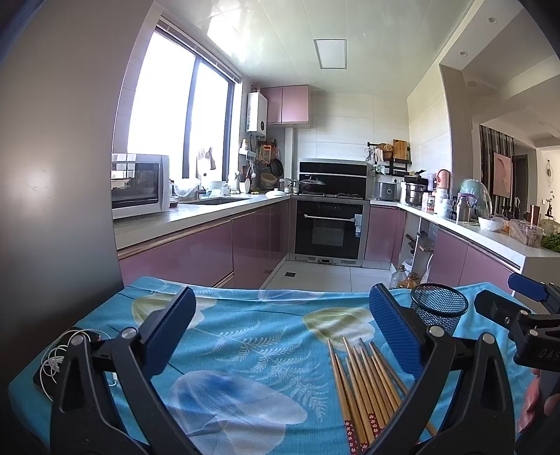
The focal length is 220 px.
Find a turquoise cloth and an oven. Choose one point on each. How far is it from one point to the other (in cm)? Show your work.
Turquoise cloth: pixel (247, 381), depth ≈ 21.1 cm
Oven: pixel (329, 228), depth ≈ 247.3 cm
Difference in the image plane ≈ 61.8 cm
Depth difference = 247.3 − 21.1 = 226.2 cm
Total distance = √(difference in the image plane² + depth difference²) = √(61.8² + 226.2²) = 234.5 cm
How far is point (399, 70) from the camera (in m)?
1.66
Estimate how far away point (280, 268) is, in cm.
241.9
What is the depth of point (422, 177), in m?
1.83
